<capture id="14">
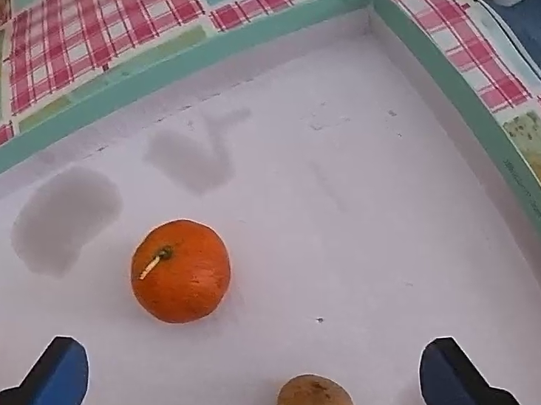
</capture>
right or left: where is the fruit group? left
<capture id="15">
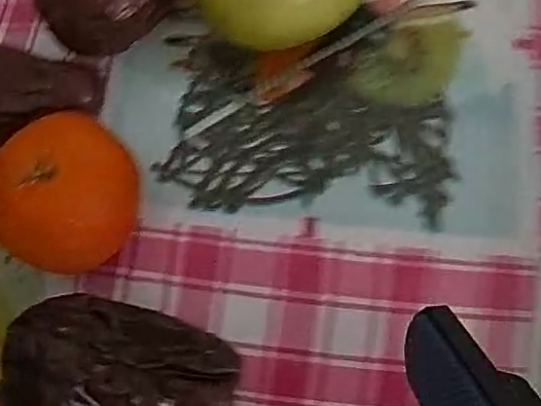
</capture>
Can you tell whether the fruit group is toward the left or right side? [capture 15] left
